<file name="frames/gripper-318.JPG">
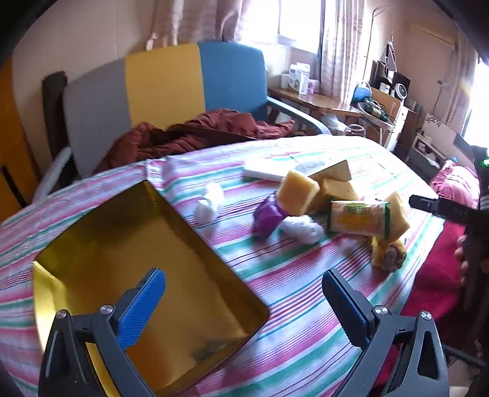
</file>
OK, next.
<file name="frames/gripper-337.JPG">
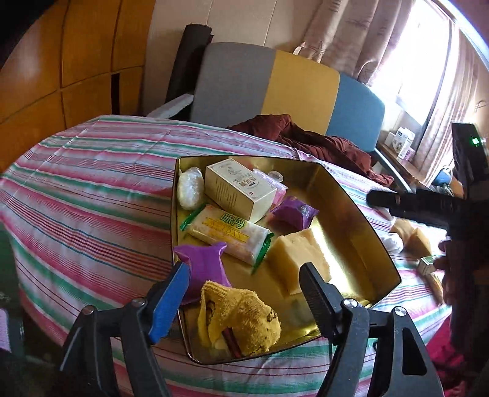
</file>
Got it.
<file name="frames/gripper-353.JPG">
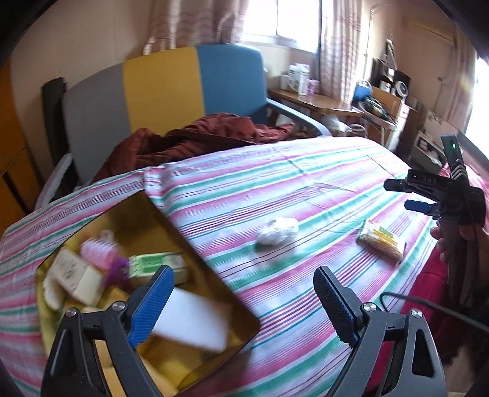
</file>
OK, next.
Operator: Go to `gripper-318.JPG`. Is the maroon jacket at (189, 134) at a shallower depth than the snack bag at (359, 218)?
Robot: No.
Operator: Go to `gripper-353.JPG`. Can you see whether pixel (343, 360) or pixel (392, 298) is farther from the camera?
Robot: It's pixel (392, 298).
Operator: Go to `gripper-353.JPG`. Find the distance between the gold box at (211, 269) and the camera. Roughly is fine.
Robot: About 7 inches.
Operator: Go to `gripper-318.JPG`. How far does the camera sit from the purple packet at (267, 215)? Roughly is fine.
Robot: The purple packet at (267, 215) sits about 10 inches away.
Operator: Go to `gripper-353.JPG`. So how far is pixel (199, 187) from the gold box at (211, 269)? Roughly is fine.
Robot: 9 inches
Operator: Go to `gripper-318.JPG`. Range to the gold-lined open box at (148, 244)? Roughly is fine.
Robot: Roughly 10 inches.
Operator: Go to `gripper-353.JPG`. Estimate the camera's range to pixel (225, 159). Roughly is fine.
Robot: Around 18 inches.
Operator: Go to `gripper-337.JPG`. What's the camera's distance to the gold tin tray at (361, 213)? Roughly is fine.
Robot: It's about 10 inches away.
